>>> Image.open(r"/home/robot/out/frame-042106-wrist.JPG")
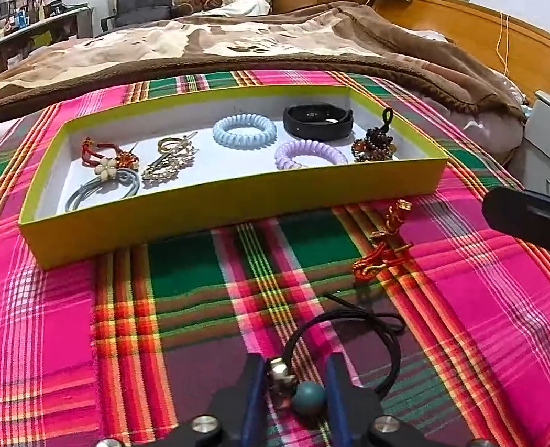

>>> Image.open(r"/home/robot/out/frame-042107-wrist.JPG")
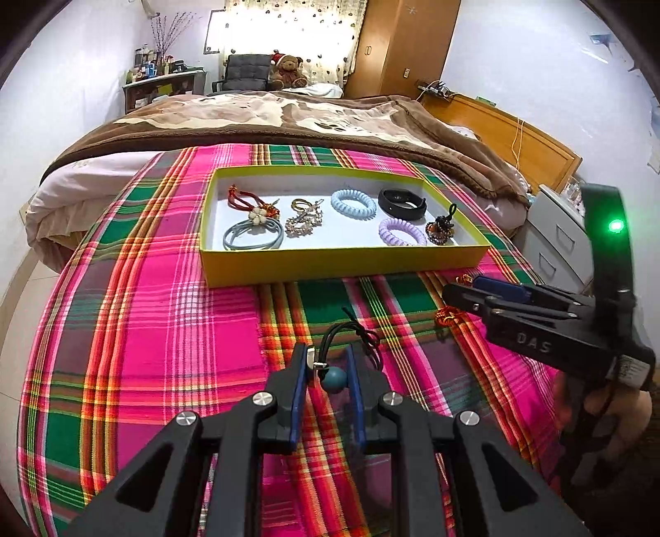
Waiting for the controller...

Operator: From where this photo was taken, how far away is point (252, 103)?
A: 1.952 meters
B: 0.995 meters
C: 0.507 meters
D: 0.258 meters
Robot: B
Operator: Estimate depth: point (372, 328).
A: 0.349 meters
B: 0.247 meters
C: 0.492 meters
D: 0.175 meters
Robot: D
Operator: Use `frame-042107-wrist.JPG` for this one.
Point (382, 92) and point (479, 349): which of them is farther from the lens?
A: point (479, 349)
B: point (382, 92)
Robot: B
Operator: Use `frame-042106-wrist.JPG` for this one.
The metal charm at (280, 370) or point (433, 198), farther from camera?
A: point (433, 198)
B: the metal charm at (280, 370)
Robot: A
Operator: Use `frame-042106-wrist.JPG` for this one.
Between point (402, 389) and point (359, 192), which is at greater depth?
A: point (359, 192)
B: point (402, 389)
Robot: A
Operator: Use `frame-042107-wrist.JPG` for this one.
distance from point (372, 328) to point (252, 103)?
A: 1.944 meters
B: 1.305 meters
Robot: B
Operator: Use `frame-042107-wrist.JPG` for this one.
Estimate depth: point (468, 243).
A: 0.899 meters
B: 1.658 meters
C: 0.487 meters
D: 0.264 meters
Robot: D
